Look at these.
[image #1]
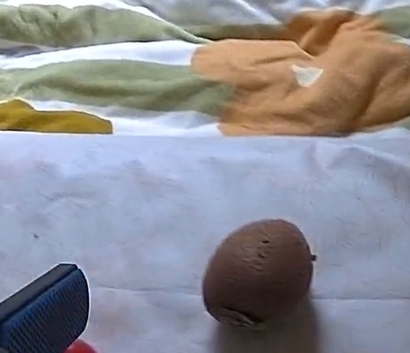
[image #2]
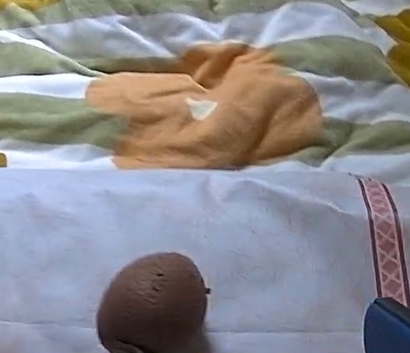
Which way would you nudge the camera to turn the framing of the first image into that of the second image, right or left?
right
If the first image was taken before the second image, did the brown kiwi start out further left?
no
